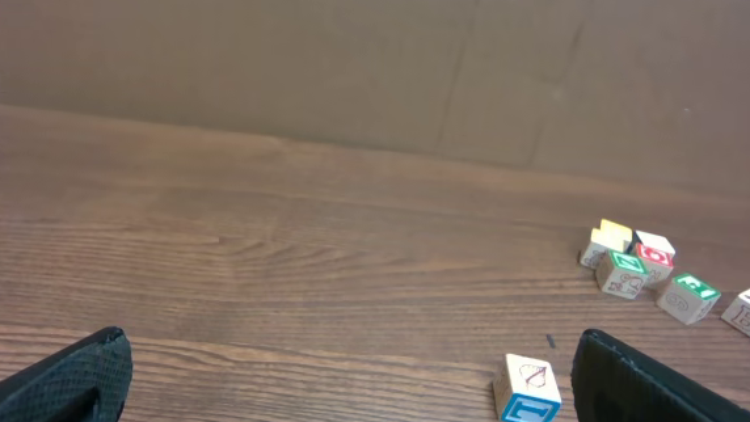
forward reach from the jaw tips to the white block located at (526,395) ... 4 in
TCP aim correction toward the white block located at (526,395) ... right by 4 in and down by 6 in
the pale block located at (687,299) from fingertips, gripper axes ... right by 12 in, down by 7 in and forward by 9 in
